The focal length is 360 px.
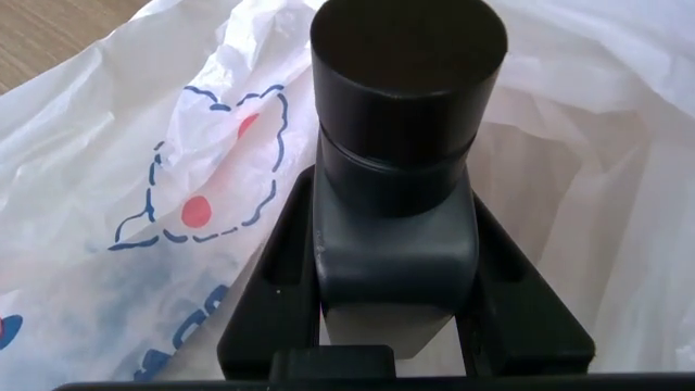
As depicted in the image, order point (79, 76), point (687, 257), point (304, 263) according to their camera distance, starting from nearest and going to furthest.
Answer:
point (304, 263)
point (79, 76)
point (687, 257)

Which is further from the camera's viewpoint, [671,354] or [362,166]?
[671,354]

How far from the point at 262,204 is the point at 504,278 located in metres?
0.09

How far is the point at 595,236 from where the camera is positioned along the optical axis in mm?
160

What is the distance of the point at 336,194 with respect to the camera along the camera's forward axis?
0.08 m

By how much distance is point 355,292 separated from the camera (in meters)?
0.08

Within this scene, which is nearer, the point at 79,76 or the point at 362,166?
the point at 362,166

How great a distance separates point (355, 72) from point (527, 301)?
6.0cm

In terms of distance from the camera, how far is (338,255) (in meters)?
0.07

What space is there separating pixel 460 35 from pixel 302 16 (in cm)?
9.0

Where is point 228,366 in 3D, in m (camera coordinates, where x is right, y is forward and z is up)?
(-0.022, 0.065, -0.032)

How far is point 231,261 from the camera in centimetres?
14.2

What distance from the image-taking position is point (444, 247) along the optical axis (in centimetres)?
7.5

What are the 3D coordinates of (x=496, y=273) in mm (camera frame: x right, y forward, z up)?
(36, 85, -19)

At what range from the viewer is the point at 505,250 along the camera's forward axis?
3.47 inches

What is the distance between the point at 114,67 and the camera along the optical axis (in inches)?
4.79

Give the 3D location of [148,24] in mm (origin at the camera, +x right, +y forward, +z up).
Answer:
(-73, 128, 62)

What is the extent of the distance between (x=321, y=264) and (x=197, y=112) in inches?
3.43

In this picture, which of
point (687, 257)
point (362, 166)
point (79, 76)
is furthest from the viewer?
point (687, 257)

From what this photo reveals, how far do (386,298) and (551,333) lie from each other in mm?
33

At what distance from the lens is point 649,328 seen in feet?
0.48

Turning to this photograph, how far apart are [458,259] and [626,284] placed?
12.8 centimetres

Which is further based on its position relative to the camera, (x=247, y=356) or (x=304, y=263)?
(x=304, y=263)
